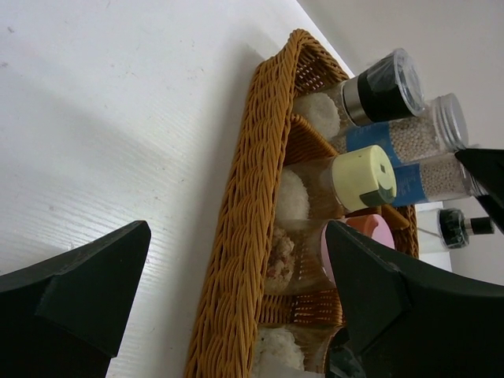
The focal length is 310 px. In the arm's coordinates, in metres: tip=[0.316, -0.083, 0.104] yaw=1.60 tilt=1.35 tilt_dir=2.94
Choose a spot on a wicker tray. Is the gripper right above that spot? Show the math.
Wicker tray: pixel (277, 138)
Where the gripper would land: (144, 252)
Gap right in the picture ≈ 0.066 m
Gap up in the picture ≈ 0.089 m
Picture right, in the arm's axes = (cos(yaw), sin(yaw)) = (cos(1.60), sin(1.60)) = (-0.029, 1.000)
Picture up, in the arm's axes = (-sin(yaw), cos(yaw)) = (-1.000, -0.029)
Move = gap right × picture right + gap up × picture up = 0.066 × (-0.029, 1.000) + 0.089 × (-1.000, -0.029) = (-0.091, 0.063) m
Target = tip + move = (0.316, -0.083) + (-0.091, 0.063) = (0.225, -0.020) m
Distance to move = √((-0.091)² + 0.063²) = 0.111 m
Lined up (within 0.02 m)? 0.111 ≥ 0.02, so no
